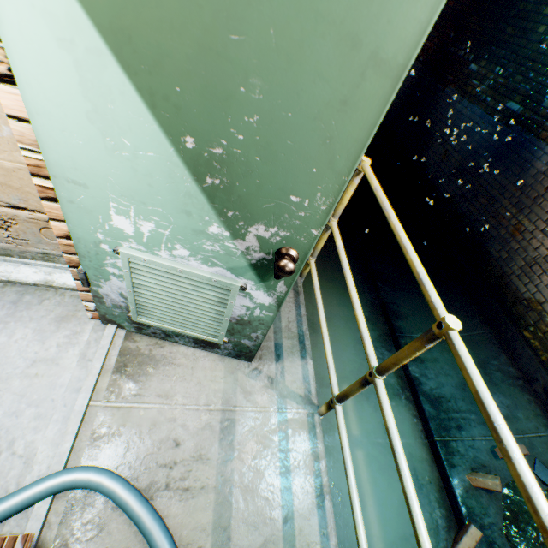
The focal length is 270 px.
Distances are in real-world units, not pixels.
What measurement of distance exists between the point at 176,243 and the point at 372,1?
1.02m

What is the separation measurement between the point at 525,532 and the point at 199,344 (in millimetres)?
3391

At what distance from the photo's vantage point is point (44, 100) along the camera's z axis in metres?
0.87

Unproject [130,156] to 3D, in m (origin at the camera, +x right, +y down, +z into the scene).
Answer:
(-0.50, -0.41, 0.96)

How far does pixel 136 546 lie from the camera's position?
1.29 m

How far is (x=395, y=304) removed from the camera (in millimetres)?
4137

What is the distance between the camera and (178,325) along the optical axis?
174 centimetres

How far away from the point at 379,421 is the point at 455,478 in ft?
2.68

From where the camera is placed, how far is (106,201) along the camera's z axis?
1.12m

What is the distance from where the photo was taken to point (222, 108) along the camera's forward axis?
2.66ft

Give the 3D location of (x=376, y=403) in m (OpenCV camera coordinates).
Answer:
(1.18, 1.50, 3.17)

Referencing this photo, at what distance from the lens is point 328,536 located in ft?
4.95

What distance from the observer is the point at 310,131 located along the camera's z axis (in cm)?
82

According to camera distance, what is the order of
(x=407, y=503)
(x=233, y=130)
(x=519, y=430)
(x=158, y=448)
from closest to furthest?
1. (x=233, y=130)
2. (x=407, y=503)
3. (x=158, y=448)
4. (x=519, y=430)

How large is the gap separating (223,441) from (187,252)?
1185mm

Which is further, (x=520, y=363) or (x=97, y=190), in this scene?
(x=520, y=363)

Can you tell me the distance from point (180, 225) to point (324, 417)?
8.60 ft

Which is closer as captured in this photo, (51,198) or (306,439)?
(51,198)

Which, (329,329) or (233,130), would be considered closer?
(233,130)

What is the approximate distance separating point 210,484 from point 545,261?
447 centimetres

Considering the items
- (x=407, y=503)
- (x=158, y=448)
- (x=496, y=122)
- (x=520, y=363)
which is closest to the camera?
(x=407, y=503)

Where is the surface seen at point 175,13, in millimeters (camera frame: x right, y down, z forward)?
(-242, -639, 671)

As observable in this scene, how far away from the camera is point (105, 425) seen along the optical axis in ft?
5.09
